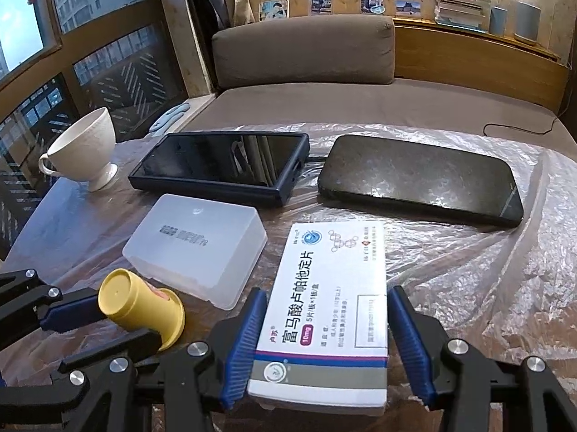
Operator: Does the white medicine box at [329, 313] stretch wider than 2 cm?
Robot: Yes
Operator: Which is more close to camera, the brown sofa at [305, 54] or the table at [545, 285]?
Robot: The table
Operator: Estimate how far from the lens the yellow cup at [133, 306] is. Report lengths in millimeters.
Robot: About 95 mm
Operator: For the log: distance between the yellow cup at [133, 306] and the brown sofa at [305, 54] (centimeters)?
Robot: About 129.7 cm
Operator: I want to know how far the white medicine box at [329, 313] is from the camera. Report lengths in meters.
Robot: About 0.104 m
